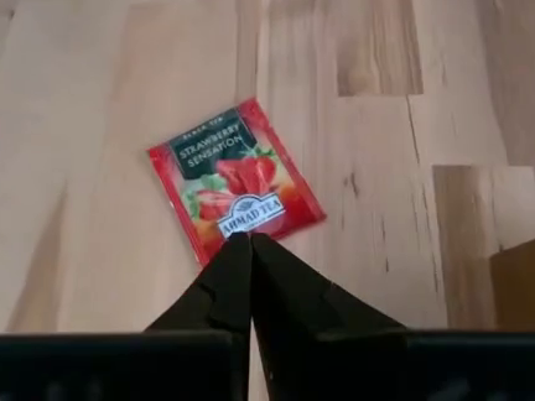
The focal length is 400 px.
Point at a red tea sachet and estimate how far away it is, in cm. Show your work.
Position in the image: (238, 191)
Endpoints: (177, 212), (289, 158)
Size in pixels = √((289 − 177)² + (212 − 158)²) = 124 px
Real size ≈ 6.5 cm
Depth = focal length × real size ÷ size in pixels = 400 × 6.5 ÷ 124 = 21.0 cm
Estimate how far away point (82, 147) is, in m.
0.235
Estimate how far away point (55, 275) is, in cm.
21.0
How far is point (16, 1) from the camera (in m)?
0.289
